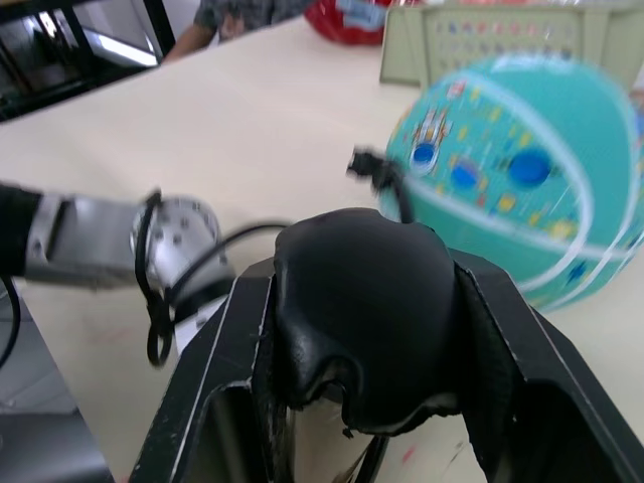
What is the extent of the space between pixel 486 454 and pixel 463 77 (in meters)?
0.226

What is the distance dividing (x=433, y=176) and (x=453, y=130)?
2.8cm

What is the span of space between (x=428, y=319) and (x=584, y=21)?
0.492 meters

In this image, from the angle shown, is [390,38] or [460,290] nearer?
[460,290]

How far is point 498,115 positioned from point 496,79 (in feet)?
0.091

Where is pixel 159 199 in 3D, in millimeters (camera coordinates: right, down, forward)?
(-111, -26, 266)

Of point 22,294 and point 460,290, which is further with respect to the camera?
point 22,294

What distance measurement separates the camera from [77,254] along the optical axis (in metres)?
0.246

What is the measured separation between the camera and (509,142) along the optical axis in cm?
20.3

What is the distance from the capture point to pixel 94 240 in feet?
0.822

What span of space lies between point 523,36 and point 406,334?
0.512 m

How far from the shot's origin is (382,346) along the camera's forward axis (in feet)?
0.202

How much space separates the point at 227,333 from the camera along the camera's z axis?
2.44 inches

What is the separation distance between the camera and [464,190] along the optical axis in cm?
21.4

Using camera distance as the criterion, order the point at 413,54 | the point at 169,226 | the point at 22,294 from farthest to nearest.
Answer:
1. the point at 413,54
2. the point at 22,294
3. the point at 169,226

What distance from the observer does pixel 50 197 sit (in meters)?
0.251

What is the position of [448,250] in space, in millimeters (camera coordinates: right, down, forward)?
(27, 3, 84)

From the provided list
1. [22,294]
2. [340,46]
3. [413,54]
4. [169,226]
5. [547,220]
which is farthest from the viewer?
[340,46]

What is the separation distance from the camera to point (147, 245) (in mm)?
253

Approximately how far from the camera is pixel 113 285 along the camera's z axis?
0.265 metres

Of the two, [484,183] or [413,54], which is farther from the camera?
[413,54]

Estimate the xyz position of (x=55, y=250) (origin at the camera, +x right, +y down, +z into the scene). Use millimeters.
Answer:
(-167, 8, 242)

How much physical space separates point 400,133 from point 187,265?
161mm
